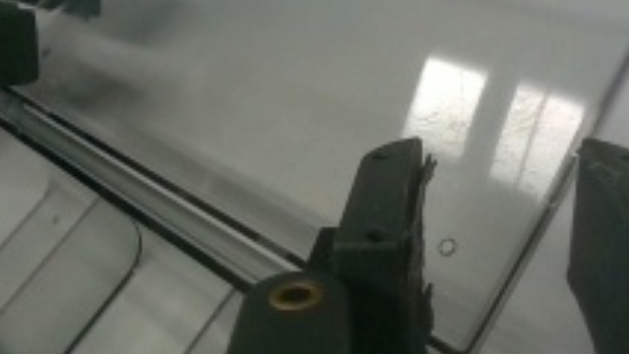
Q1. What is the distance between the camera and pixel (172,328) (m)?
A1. About 0.181m.

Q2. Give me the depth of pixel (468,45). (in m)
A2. Looks like 0.186m.

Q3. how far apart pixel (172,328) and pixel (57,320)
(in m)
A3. About 0.042m apart.

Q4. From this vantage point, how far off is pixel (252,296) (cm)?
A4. Somewhere near 7.2cm.

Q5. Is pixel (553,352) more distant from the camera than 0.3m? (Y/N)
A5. N.

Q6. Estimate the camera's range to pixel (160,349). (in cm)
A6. The camera is 17.9cm from pixel (160,349).

